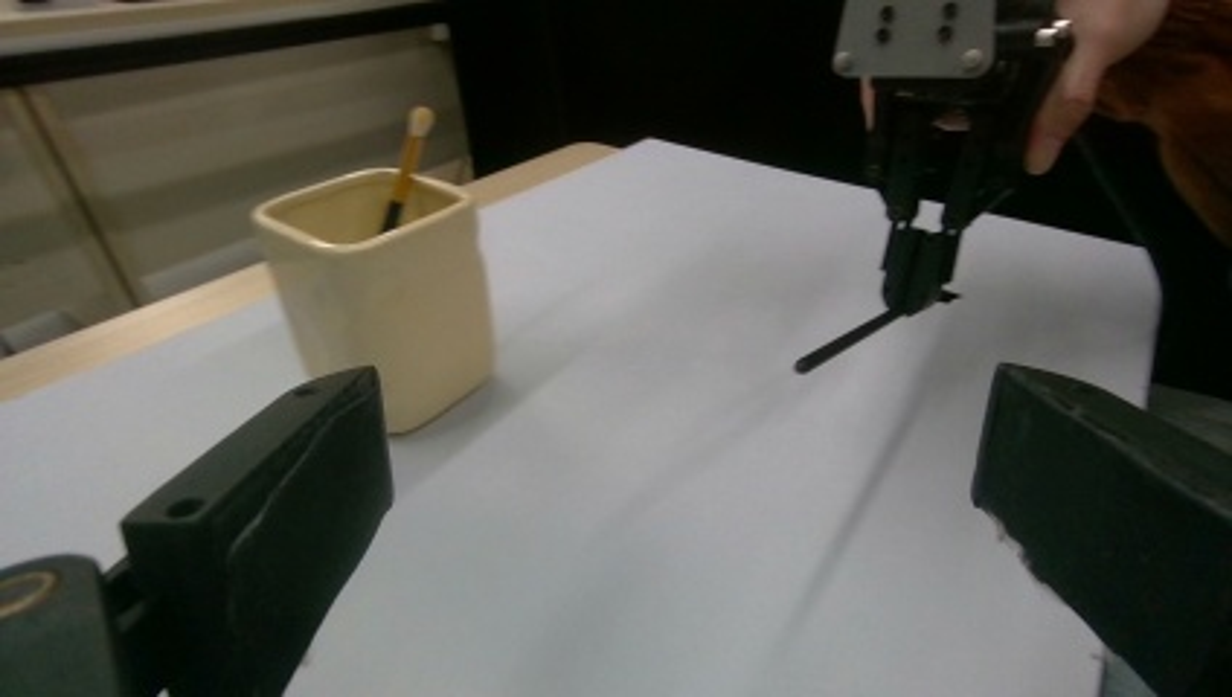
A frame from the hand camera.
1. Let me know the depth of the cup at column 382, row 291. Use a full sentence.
The estimated depth of the cup at column 382, row 291 from the camera is 10.8 in.
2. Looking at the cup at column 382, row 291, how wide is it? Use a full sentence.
To grasp the cup at column 382, row 291, the gripper must open about 3.8 in.
